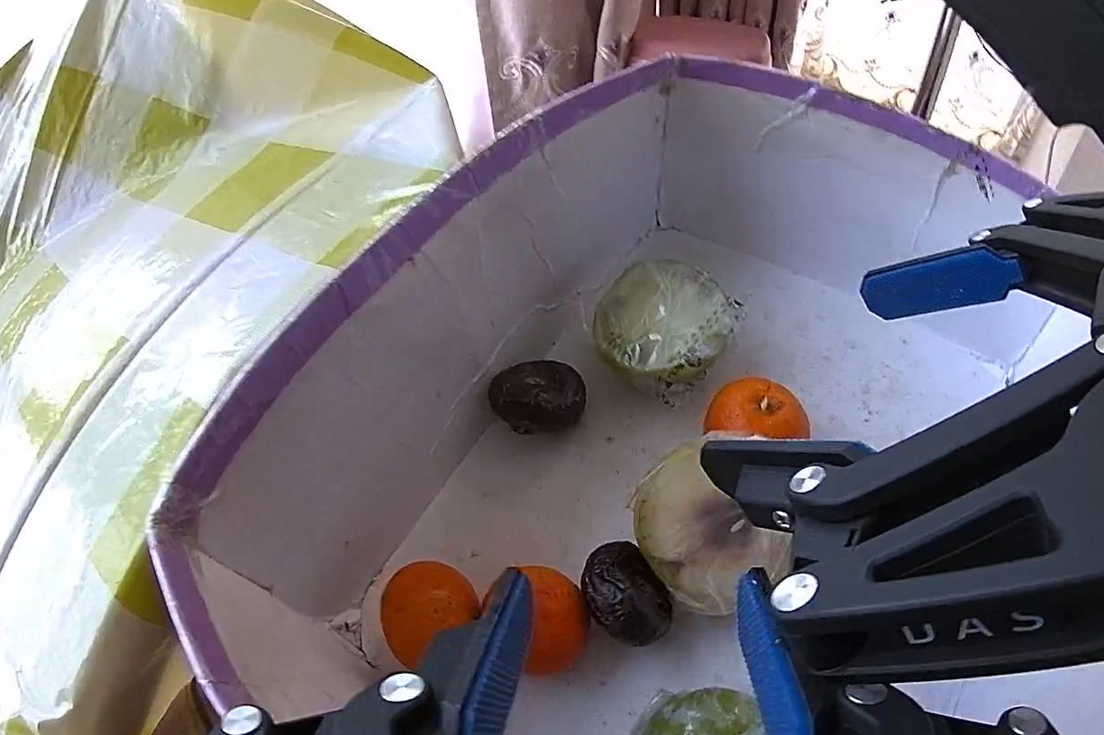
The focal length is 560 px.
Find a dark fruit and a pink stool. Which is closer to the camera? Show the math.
Dark fruit: at (629, 599), depth: about 17.8 cm
Pink stool: at (659, 34), depth: about 85.9 cm
Comparison: 17.8 < 85.9
Closer to the camera: dark fruit
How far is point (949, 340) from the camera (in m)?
0.283
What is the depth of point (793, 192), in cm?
27.2
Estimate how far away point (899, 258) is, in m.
0.269
